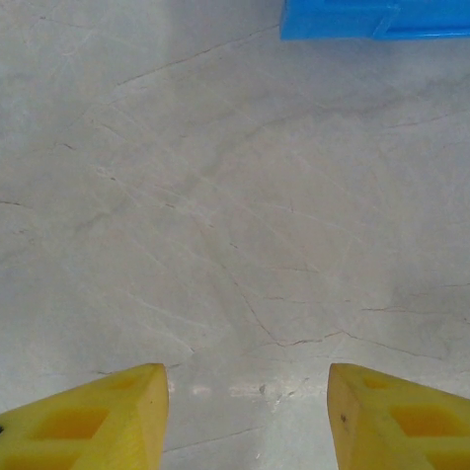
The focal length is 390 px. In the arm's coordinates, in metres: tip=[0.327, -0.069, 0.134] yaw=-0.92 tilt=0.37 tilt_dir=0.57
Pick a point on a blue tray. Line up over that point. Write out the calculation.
Blue tray: pixel (307, 19)
Spot straight below the gripper: (238, 285)
Error right in the image ≈ 0.026 m
Error up in the image ≈ 0.113 m
Image right, in the arm's axes = (cos(yaw), sin(yaw)) = (cos(-0.92), sin(-0.92)) = (0.606, -0.796)
Image up, in the arm's axes = (-sin(yaw), cos(yaw)) = (0.796, 0.606)
Move = error right × image right + error up × image up = 0.026 × (0.606, -0.796) + 0.113 × (0.796, 0.606) = (0.106, 0.048) m
Goal = tip + move = (0.327, -0.069) + (0.106, 0.048) = (0.433, -0.021) m
Length of the move = √(0.106² + 0.048²) = 0.116 m
Lined up before moving (within 0.02 m)? 0.116 ≥ 0.02, so no
